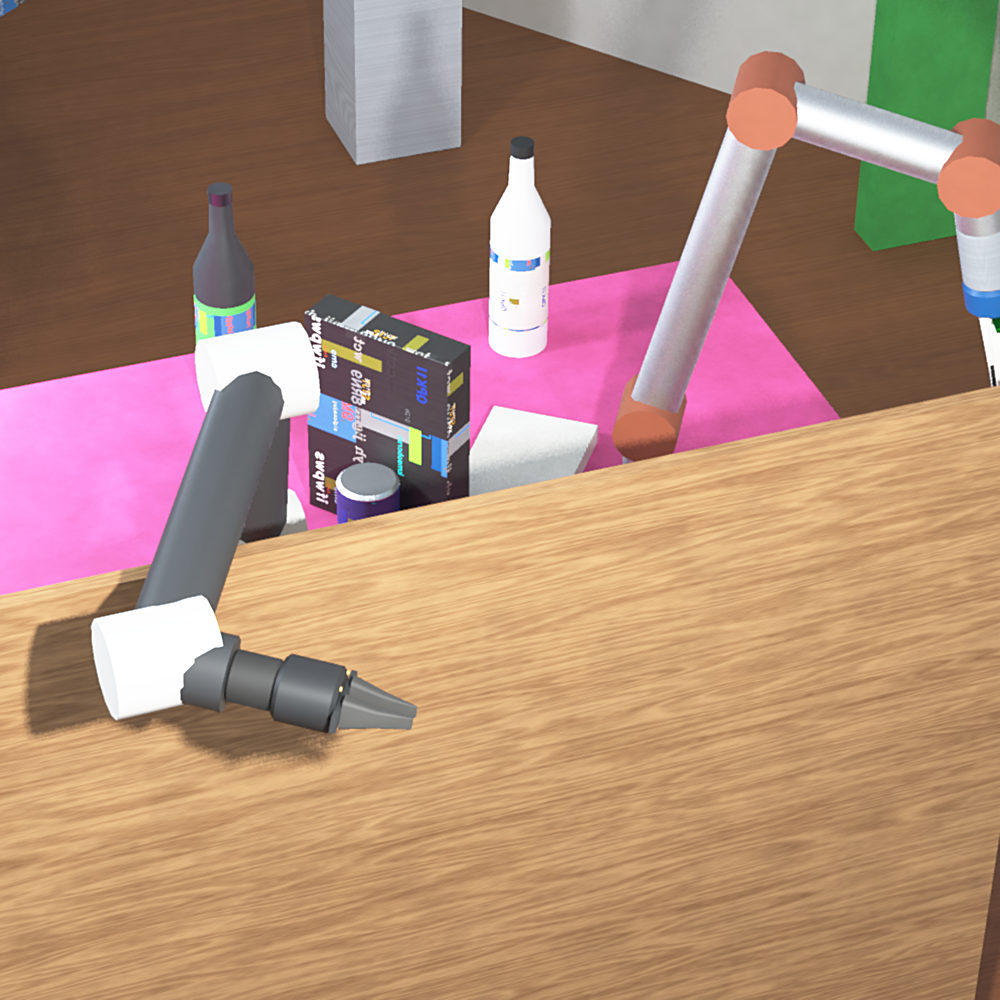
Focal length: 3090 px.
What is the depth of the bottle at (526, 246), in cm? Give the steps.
Actual size ≈ 7.4 cm
Edges: (491, 246), (549, 246)
Size in the image = 549 − 491 = 58 px
Distance = focal length × actual size / size in the image = 3090 × 7.4 / 58 = 394.2 cm
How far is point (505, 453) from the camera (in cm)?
381.8
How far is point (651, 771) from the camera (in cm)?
347.7
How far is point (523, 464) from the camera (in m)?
3.800
